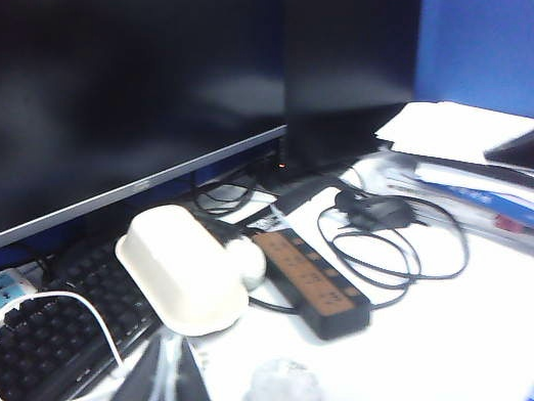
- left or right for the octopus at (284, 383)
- Right
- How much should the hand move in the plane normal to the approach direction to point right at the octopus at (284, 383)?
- Right: 6.8 centimetres; down: 29.4 centimetres
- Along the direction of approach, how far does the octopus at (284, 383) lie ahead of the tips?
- About 19.9 centimetres
